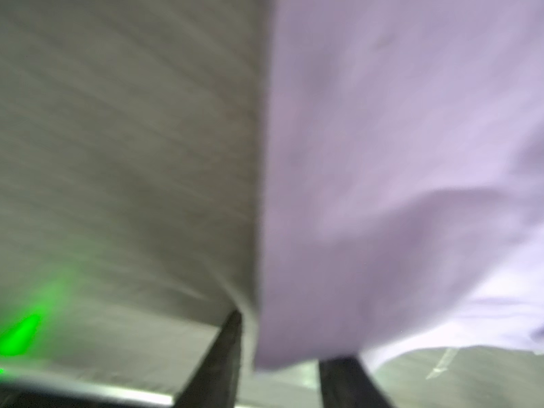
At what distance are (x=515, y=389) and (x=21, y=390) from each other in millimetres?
296

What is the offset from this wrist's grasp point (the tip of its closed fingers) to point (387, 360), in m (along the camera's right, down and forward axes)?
(0.060, 0.030, 0.027)

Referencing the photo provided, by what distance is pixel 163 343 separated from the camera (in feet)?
0.33

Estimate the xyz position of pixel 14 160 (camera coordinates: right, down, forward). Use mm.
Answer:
(-64, -10, 58)

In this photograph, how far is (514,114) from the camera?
55 millimetres

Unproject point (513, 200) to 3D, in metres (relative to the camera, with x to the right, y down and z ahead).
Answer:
(0.072, -0.001, 0.066)

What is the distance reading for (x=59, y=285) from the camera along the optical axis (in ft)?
0.26

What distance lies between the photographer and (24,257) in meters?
0.07

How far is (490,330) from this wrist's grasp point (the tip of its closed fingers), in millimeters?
107

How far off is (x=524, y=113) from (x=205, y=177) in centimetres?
8.3

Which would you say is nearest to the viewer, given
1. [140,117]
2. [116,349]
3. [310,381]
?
[140,117]

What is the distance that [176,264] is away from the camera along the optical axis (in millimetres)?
79

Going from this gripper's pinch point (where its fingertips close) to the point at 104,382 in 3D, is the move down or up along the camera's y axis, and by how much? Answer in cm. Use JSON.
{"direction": "down", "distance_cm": 3.0}

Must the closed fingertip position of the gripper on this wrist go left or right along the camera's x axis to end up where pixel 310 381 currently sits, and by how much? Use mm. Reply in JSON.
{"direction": "right", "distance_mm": 20}

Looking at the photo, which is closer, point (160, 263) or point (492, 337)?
point (160, 263)

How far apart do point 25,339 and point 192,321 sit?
0.198ft

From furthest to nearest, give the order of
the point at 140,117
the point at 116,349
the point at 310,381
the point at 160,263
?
the point at 310,381
the point at 116,349
the point at 160,263
the point at 140,117

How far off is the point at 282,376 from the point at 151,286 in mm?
86

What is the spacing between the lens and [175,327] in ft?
0.31

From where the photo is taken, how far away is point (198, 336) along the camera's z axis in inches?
3.93

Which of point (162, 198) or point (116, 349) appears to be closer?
point (162, 198)

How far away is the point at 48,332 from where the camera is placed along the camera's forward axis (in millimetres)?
90

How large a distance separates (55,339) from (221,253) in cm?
7.6

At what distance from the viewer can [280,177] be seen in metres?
0.07

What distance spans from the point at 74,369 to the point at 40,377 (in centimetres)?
1.5

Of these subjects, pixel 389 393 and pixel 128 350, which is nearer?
pixel 128 350

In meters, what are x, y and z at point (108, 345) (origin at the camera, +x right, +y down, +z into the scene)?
(-0.067, 0.055, 0.098)
